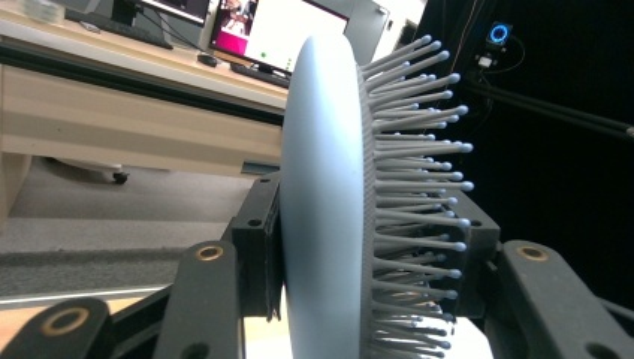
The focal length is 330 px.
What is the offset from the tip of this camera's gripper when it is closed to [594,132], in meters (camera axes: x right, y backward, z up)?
(0.825, -0.857, 0.150)

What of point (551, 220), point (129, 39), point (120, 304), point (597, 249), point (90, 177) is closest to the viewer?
point (120, 304)

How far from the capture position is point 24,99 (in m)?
0.966

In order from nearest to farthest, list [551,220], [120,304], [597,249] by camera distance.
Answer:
[120,304]
[597,249]
[551,220]

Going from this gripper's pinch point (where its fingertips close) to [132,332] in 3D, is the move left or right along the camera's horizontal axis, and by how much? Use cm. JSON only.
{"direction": "left", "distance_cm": 4.7}

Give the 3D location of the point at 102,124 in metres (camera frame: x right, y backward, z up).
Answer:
(-0.733, -1.098, 0.187)

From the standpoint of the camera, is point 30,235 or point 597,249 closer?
point 597,249

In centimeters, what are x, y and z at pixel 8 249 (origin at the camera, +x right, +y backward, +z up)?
(-102.3, -106.7, -22.9)

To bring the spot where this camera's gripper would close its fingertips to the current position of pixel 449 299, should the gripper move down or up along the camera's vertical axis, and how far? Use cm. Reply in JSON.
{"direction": "down", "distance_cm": 2.3}

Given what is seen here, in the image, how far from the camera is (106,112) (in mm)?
1084

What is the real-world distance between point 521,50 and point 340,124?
4.735ft

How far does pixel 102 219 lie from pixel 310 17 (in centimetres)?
130.2

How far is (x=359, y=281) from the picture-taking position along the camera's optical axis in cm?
7.2

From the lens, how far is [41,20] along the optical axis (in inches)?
35.33

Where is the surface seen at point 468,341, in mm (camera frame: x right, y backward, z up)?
(216, -461, -232)

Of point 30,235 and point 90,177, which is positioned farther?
point 90,177

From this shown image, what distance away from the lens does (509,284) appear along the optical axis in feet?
0.225

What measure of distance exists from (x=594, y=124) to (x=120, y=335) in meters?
1.244

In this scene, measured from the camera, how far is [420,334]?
7.9cm

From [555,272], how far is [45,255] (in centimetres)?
143.9

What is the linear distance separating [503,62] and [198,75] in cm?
114.4

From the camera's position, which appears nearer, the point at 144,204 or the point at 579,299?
the point at 579,299

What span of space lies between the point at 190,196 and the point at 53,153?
74.4 cm

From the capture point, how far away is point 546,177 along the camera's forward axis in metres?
1.093

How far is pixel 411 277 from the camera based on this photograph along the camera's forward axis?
8.2 centimetres

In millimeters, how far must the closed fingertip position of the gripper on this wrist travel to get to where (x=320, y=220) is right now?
44

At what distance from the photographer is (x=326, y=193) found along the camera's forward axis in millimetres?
70
